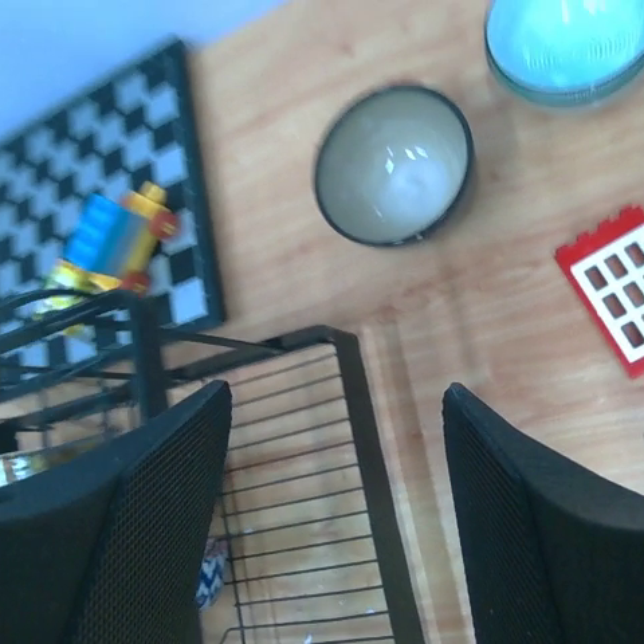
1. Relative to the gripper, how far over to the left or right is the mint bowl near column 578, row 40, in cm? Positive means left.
-15.4
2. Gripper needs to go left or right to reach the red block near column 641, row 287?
right
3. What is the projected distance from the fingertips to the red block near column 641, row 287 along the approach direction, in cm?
17.3
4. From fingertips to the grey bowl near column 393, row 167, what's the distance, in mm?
352
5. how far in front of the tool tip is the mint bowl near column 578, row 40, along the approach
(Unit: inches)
12.3
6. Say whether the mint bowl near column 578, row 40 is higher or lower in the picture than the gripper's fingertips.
higher
